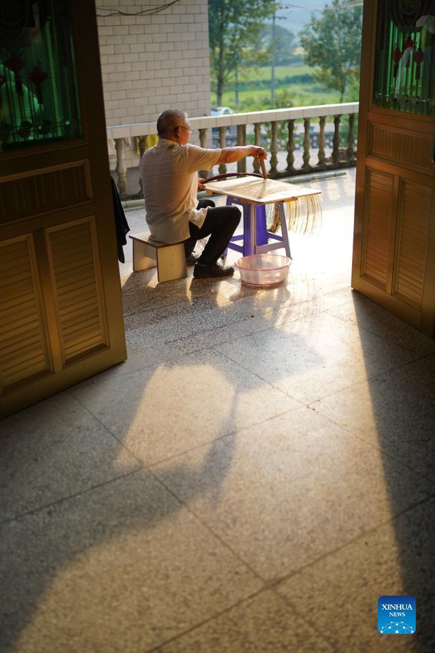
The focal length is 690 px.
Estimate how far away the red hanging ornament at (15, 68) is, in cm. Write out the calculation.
Opposite edges: (17, 54), (17, 94)
True size ≈ 17.7 cm
Apparent size = 94 - 54 = 40 px
Distance from the camera = focal length × true size / apparent size = 690 × 17.7 / 40 = 305.3 cm
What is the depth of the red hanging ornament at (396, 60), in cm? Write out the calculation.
Opposite edges: (399, 47), (392, 75)
True size ≈ 17.1 cm
Apparent size = √((399 - 392)² + (75 - 47)²) = 29 px
Distance from the camera = focal length × true size / apparent size = 690 × 17.1 / 29 = 406.9 cm
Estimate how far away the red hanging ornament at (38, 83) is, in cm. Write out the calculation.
Opposite edges: (30, 71), (43, 103)
True size ≈ 15.7 cm
Apparent size = √((43 - 30)² + (103 - 71)²) = 35 px
Distance from the camera = focal length × true size / apparent size = 690 × 15.7 / 35 = 309.5 cm
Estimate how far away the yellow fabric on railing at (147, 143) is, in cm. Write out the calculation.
Opposite edges: (134, 143), (156, 143)
True size ≈ 28.0 cm
Apparent size = 156 - 134 = 22 px
Distance from the camera = focal length × true size / apparent size = 690 × 28.0 / 22 = 878.2 cm
